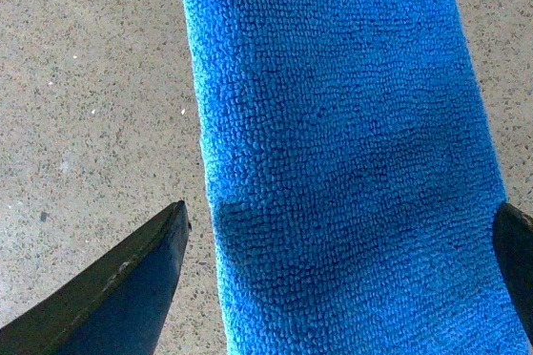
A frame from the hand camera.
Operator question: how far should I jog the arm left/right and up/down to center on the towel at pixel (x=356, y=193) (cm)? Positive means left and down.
-0.6, -0.3

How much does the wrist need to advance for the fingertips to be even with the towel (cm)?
0.7

